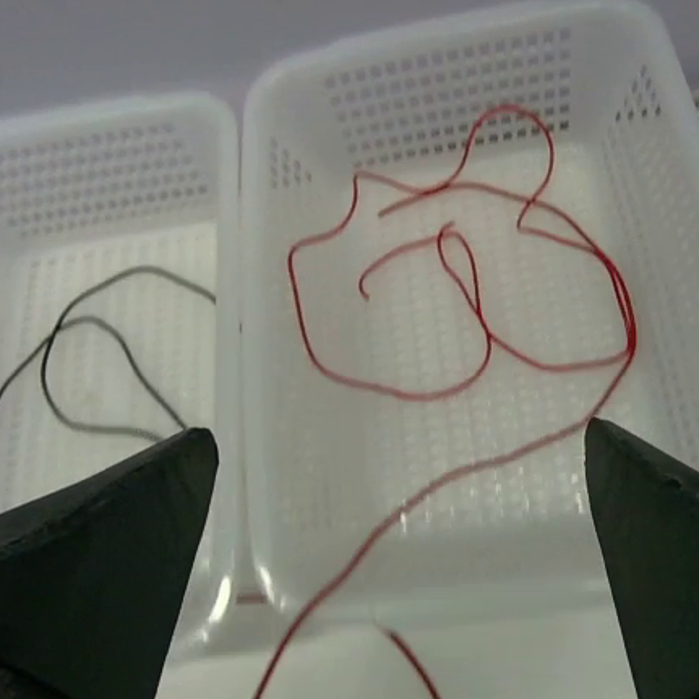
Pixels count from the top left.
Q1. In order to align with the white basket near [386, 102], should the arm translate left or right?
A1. left

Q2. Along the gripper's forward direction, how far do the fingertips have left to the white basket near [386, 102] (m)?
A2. Roughly 0.330 m ahead of the tips.

